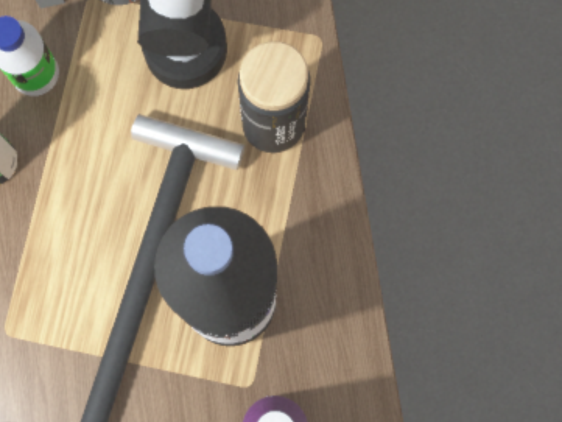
What's the depth to point (x=81, y=206)?
0.872 m
I need to know: is point (x=405, y=192) nearer the camera than point (x=224, y=249) is? Write 1 for yes and 0 for no.
0
Estimate the camera's range to point (x=114, y=343).
0.819 m
How far from the camera would you say point (x=128, y=362) is?
0.840 m
From point (x=405, y=192), how far is point (x=128, y=362)?
0.950 m
How much distance separates the camera from point (x=2, y=139)?
0.831 m
